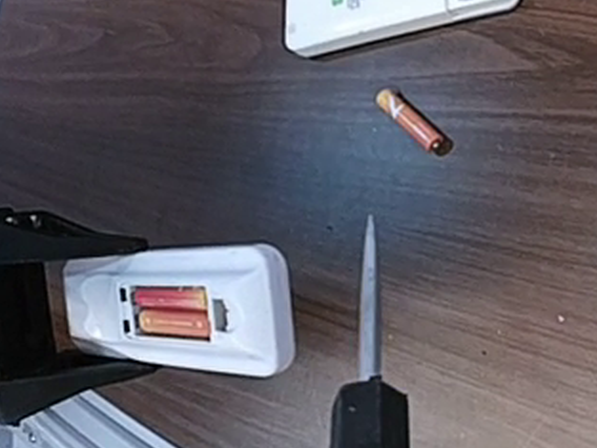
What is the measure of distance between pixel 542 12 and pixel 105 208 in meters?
0.34

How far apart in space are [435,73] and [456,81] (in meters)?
0.01

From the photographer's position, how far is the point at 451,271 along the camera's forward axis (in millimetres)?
309

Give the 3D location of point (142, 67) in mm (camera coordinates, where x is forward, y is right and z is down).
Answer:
(474, -120, -118)

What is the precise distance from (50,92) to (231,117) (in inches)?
9.49

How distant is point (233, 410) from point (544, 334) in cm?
19.7

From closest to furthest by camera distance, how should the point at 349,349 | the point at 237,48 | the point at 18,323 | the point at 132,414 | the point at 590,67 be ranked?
the point at 590,67, the point at 18,323, the point at 349,349, the point at 237,48, the point at 132,414

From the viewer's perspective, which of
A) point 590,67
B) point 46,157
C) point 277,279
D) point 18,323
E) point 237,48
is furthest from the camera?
point 46,157

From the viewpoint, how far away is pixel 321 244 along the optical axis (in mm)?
358

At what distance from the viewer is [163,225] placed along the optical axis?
43.8 centimetres

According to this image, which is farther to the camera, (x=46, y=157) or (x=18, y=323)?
(x=46, y=157)

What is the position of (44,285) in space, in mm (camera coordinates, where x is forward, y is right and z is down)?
(316, -131, 32)

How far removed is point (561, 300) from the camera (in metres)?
0.28

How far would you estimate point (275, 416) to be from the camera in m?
0.37

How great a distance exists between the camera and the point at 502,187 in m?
0.30

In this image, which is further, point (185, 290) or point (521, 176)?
point (521, 176)

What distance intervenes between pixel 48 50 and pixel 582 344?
0.52 meters

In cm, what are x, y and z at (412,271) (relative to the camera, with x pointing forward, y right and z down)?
(32.2, 5.7, 2.4)

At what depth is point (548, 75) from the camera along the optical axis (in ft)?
0.94

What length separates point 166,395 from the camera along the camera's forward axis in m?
0.42

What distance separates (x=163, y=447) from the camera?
0.42m

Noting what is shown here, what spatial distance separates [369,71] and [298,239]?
10.2 centimetres

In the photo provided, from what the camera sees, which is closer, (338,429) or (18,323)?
(338,429)
